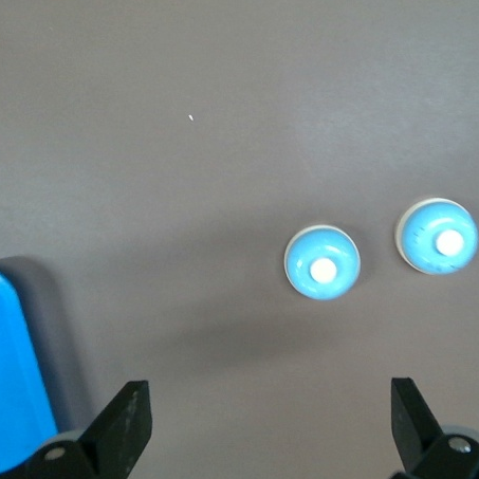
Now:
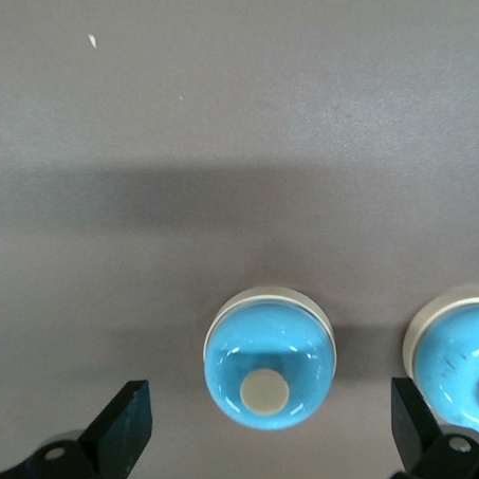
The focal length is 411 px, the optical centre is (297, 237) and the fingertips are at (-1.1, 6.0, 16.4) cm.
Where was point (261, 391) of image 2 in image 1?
[322, 270]
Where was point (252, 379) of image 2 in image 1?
[315, 265]
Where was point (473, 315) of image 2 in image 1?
[425, 208]
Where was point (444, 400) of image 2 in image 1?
[418, 255]
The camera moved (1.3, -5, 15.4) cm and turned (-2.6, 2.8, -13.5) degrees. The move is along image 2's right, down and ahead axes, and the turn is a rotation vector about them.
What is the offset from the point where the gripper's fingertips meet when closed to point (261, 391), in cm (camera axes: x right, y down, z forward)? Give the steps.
Match in image 1: (322, 270)
Lens distortion: small
With the camera's turn undone = (322, 270) rotated by (2.6, -2.8, 13.5) degrees = (296, 254)
Shift in y = 254 - 391 = -137 px
Pixels from centre = 254 - 237 = 17 px
Depth = (focal length × move down - pixels from centre × move ahead) / shift = (411 × (-5) - 17 × 15.4) / (-137) = (-2055 - 261.8) / (-137) = -2316.8 / (-137) = 16.9 cm
Right of the camera = (x - centre x) × depth / focal length = (261 - 297) × 16.9 / 411 = -1.5 cm
Down from the camera = (y - centre y) × depth / focal length = (391 - 237) × 16.9 / 411 = 6.3 cm
From the fingertips = (right, down, depth) - fingertips = (-1.5, 6.3, 16.9) - (-1.1, 6.0, 16.4) = (-0.4, 0.3, 0.5) cm
Would the fingertips close on that exact spot? yes
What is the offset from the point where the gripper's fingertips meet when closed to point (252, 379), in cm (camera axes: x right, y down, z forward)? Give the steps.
Match in image 1: (315, 265)
Lens distortion: small
With the camera's turn undone = (315, 265) rotated by (2.6, -2.8, 13.5) degrees = (290, 248)
Shift in y = 248 - 379 = -131 px
Pixels from centre = 248 - 237 = 11 px
Depth = (focal length × move down - pixels from centre × move ahead) / shift = (411 × (-5) - 11 × 15.4) / (-131) = (-2055 - 169.4) / (-131) = -2224.4 / (-131) = 17.0 cm
Right of the camera = (x - centre x) × depth / focal length = (252 - 297) × 17.0 / 411 = -1.9 cm
Down from the camera = (y - centre y) × depth / focal length = (379 - 237) × 17.0 / 411 = 5.9 cm
From the fingertips = (right, down, depth) - fingertips = (-1.9, 5.9, 17.0) - (-1.1, 6.0, 16.4) = (-0.8, -0.1, 0.6) cm
Would the fingertips close on that exact spot? maybe
